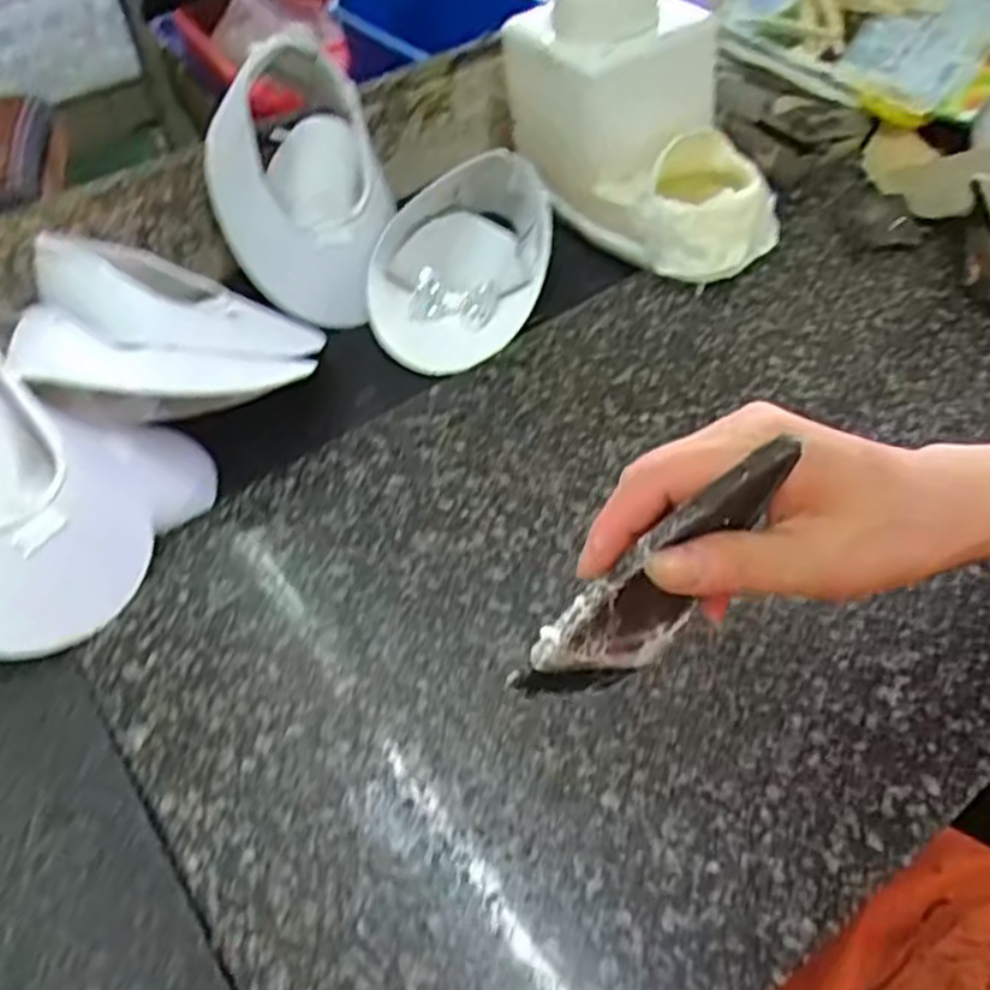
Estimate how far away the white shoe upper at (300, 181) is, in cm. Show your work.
Edge pixels: (257, 42), (355, 327)
Real span across the view ≈ 19.9 cm
Span in pixels = √((355 − 257)² + (327 − 42)²) = 301 px
Focal length ≈ 880 px
Distance from the camera = focal length × real span ÷ span in pixels = 880 × 19.9 ÷ 301 = 58.2 cm
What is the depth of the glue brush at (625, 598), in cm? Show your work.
Edge pixels: (527, 694), (800, 441)
Real span across the view ≈ 13.0 cm
Span in pixels = √((800 − 527)² + (694 − 441)²) = 372 px
Distance from the camera = focal length × real span ÷ span in pixels = 880 × 13.0 ÷ 372 = 30.8 cm
